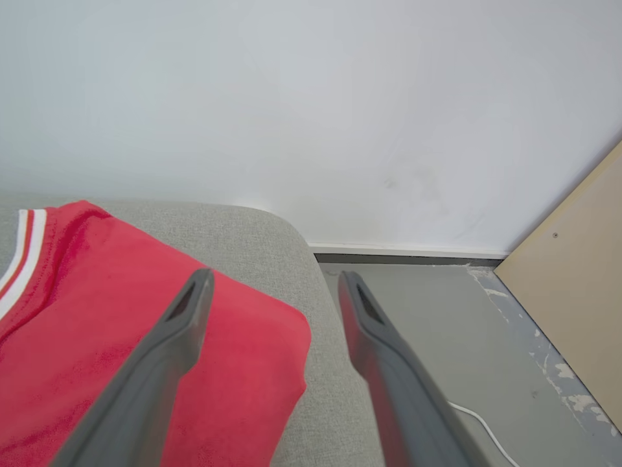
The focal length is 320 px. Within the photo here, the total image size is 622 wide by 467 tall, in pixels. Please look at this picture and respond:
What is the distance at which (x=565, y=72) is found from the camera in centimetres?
71.0

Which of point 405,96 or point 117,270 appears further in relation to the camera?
point 405,96

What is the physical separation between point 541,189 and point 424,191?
41.0cm

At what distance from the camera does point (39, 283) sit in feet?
0.582

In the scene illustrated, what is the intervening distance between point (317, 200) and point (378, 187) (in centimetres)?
15.8

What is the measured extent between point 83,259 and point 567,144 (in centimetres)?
111.0

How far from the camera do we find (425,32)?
571mm

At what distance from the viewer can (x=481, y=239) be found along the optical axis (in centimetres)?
113.3

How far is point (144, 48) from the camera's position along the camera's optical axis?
0.451 meters

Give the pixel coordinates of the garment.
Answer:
(80,337)

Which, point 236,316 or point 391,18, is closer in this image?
point 236,316

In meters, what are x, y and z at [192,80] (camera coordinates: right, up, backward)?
(-0.195, 0.251, -0.504)

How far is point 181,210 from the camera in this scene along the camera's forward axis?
1.284 feet

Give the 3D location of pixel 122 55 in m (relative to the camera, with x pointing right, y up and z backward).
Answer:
(-0.285, 0.271, -0.448)

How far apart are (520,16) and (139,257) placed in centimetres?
75.8

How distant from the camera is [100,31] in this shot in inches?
16.45

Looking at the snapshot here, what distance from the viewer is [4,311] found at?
160 millimetres

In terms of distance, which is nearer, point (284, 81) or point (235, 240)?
point (235, 240)
